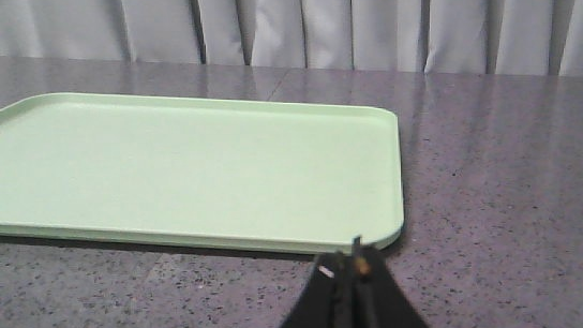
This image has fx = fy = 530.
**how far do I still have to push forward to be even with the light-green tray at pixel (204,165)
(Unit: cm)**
28.7 centimetres

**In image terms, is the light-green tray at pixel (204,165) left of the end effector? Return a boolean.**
true

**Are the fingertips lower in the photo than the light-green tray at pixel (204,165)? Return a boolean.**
true

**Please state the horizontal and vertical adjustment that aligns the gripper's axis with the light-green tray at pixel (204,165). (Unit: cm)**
11.2 centimetres to the left, 8.9 centimetres down

